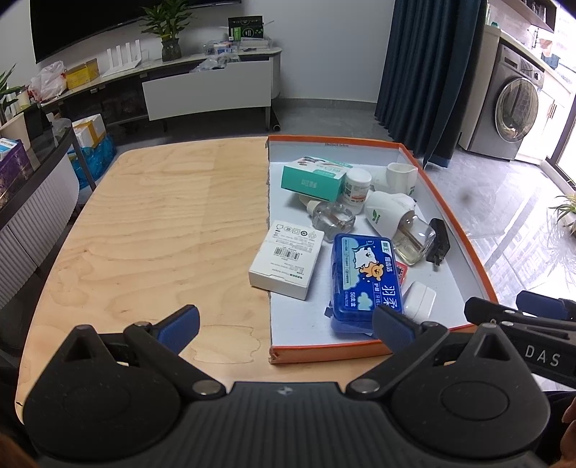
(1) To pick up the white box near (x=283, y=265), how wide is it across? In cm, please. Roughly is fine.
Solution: About 6 cm across.
